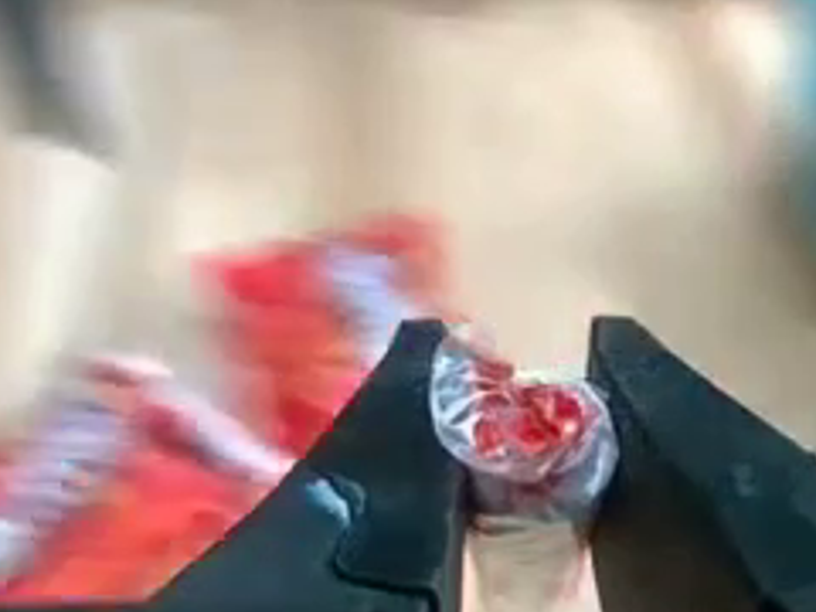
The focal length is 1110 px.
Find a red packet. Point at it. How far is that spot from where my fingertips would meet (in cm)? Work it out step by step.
Where the fingertips would meet: at (542, 385), depth ≈ 10.9 cm
Red packet: at (317, 297), depth ≈ 31.6 cm
Forward = object depth - fingertip depth = 31.6 - 10.9 = 20.7 cm
Right of the fingertips ≈ -4.4 cm
Down from the fingertips ≈ 1.0 cm
Distance = sqrt(forward^2 + right^2 + down^2) = sqrt(20.7^2 + (-4.4)^2 + 1.0^2) = 21.2 cm
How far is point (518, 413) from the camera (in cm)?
8.7
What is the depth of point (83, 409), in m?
0.284
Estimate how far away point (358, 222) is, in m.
0.361
